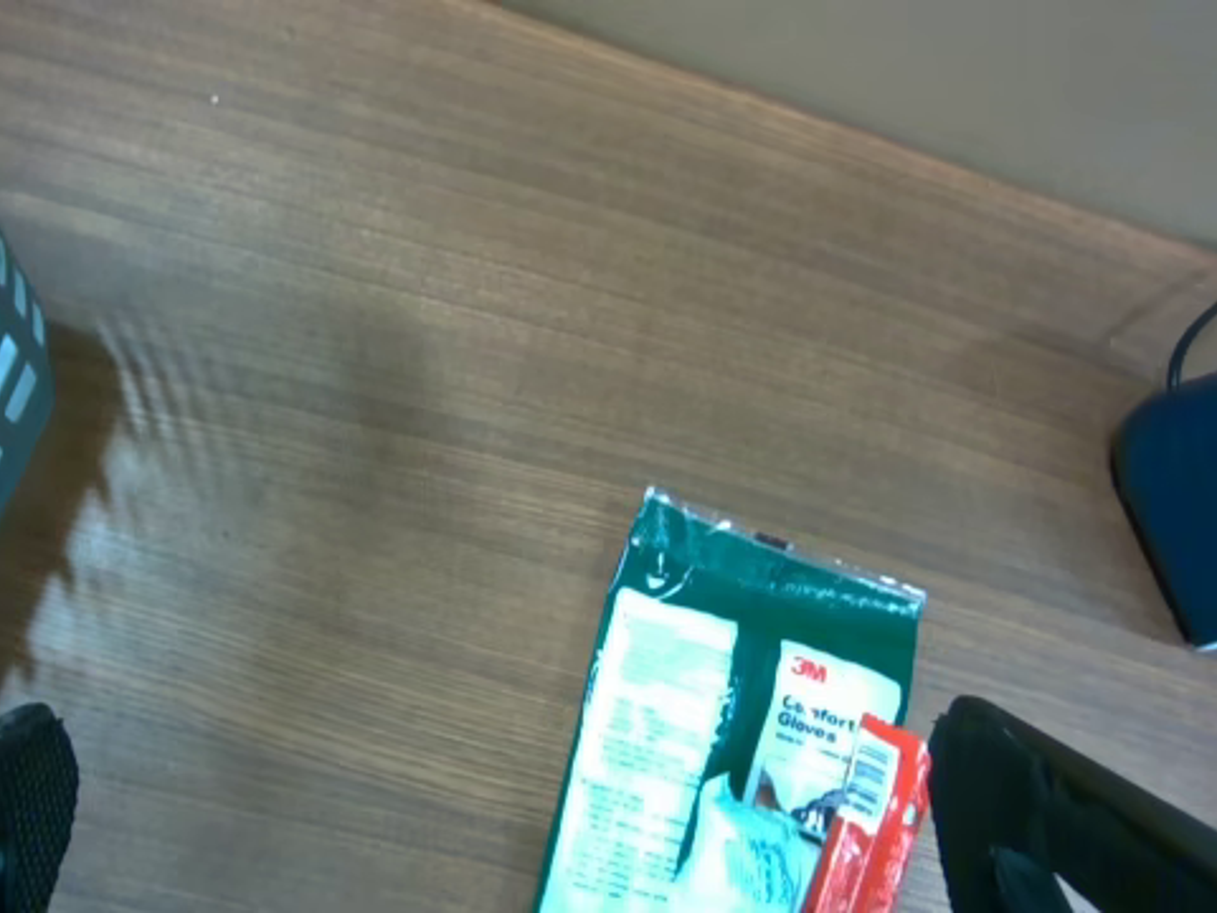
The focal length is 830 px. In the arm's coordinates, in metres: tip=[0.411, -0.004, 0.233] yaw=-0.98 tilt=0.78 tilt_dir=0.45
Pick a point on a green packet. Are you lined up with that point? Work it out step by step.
Green packet: at (759, 637)
Where the gripper would land if lowered vertically: (416, 734)
Offset right in the image ≈ 0.141 m
Offset up in the image ≈ 0.039 m
Image right, in the arm's axes = (cos(yaw), sin(yaw)) = (cos(-0.98), sin(-0.98)) = (0.557, -0.830)
Image up, in the arm's axes = (-sin(yaw), cos(yaw)) = (0.830, 0.557)
Move = offset right · image right + offset up · image up = 0.141 · (0.557, -0.830) + 0.039 · (0.830, 0.557) = (0.111, -0.095) m
Target = tip + move = (0.411, -0.004) + (0.111, -0.095) = (0.522, -0.099) m
Distance to move = √(0.111² + (-0.095)²) = 0.146 m
Lined up (within 0.02 m)? 0.146 ≥ 0.02, so no
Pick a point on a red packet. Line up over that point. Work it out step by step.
Red packet: at (870, 833)
Where the gripper would land if lowered vertically: (416, 734)
Offset right in the image ≈ 0.182 m
Offset up in the image ≈ -0.037 m
Image right, in the arm's axes = (cos(yaw), sin(yaw)) = (cos(-0.98), sin(-0.98)) = (0.557, -0.830)
Image up, in the arm's axes = (-sin(yaw), cos(yaw)) = (0.830, 0.557)
Move = offset right · image right + offset up · image up = 0.182 · (0.557, -0.830) + (-0.037) · (0.830, 0.557) = (0.071, -0.172) m
Target = tip + move = (0.411, -0.004) + (0.071, -0.172) = (0.482, -0.176) m
Distance to move = √(0.071² + (-0.172)²) = 0.186 m
Lined up before moving (within 0.02 m)? 0.186 ≥ 0.02, so no
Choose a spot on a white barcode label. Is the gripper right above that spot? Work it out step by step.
White barcode label: at (870, 782)
Where the gripper would land if lowered vertically: (416, 734)
Offset right in the image ≈ 0.185 m
Offset up in the image ≈ -0.018 m
Image right, in the arm's axes = (cos(yaw), sin(yaw)) = (cos(-0.98), sin(-0.98)) = (0.557, -0.830)
Image up, in the arm's axes = (-sin(yaw), cos(yaw)) = (0.830, 0.557)
Move = offset right · image right + offset up · image up = 0.185 · (0.557, -0.830) + (-0.018) · (0.830, 0.557) = (0.088, -0.164) m
Target = tip + move = (0.411, -0.004) + (0.088, -0.164) = (0.499, -0.168) m
Distance to move = √(0.088² + (-0.164)²) = 0.186 m
Lined up (within 0.02 m)? 0.186 ≥ 0.02, so no
